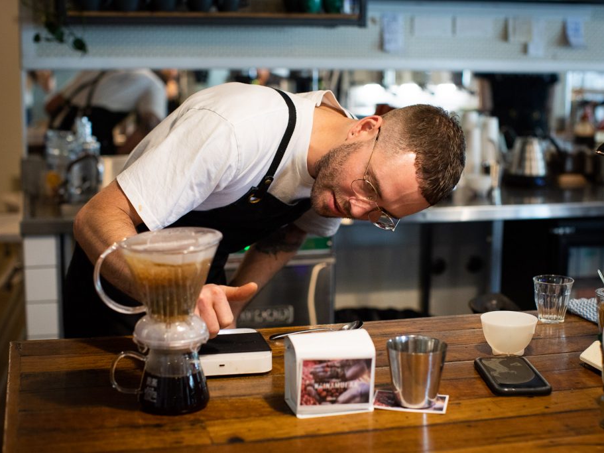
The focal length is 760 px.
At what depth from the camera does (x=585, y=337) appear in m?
1.60

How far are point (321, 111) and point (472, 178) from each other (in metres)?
1.79

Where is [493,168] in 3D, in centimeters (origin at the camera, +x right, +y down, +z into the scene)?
(91, -28, 357)

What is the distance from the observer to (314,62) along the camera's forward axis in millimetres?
3721

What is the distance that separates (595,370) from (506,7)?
2.89 metres

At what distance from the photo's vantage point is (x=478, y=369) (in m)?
1.39

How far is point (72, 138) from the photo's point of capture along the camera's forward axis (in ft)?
11.2

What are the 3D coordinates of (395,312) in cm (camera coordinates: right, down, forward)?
(39, 36, 316)

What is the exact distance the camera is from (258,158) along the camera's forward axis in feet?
5.48

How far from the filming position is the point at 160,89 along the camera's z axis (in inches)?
142

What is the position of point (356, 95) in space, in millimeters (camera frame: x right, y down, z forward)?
(272, -656, 3771)

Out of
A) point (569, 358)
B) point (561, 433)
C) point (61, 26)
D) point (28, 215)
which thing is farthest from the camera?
point (61, 26)

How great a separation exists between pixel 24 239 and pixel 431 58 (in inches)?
85.7

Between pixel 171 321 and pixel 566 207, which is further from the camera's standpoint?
pixel 566 207

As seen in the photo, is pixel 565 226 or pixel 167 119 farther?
pixel 565 226

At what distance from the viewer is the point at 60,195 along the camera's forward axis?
3.16 metres

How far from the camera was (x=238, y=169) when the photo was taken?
5.38 feet

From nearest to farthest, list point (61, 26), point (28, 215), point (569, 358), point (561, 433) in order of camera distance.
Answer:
point (561, 433) < point (569, 358) < point (28, 215) < point (61, 26)

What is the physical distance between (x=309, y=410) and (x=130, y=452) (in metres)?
0.29

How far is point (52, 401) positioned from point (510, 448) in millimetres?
730

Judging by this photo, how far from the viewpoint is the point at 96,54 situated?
3.54 m

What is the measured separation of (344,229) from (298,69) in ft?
2.67

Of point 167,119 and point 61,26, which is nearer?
point 167,119
